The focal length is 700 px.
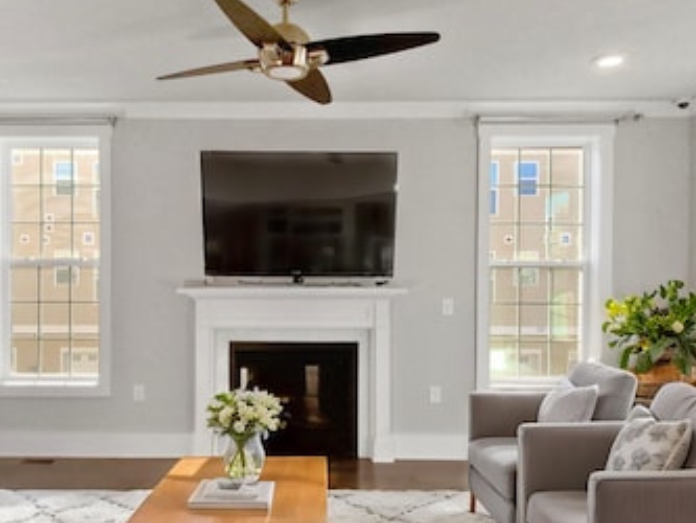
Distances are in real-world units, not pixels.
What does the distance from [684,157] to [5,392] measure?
5.31 metres

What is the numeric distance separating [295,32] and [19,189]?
3398mm

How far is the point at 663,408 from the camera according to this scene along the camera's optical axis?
3.06 m

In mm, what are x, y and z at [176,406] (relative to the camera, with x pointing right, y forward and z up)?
(-1281, 5095, -1084)

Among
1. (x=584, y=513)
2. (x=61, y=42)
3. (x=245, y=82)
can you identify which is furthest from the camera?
(x=245, y=82)

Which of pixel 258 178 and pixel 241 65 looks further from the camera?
pixel 258 178

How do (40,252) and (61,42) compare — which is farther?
(40,252)

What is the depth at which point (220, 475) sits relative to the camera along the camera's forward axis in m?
3.31

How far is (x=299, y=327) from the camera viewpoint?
16.7 feet

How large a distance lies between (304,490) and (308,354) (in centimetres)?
216

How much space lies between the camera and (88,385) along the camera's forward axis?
5058mm

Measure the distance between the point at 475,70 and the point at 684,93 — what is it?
5.44ft

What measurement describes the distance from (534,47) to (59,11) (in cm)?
251

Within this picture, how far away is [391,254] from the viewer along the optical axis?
5.11 metres

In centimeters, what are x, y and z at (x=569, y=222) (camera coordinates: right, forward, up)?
(166, 543, 29)

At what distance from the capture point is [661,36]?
3851 mm

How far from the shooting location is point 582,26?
12.0ft

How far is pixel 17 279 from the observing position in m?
5.18

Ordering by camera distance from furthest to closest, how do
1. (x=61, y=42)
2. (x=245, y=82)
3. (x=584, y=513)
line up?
1. (x=245, y=82)
2. (x=61, y=42)
3. (x=584, y=513)

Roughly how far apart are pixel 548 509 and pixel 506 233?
9.40ft

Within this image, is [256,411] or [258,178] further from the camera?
[258,178]

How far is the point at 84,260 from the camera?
16.9ft

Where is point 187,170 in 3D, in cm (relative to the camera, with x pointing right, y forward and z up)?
(-120, 513, 67)
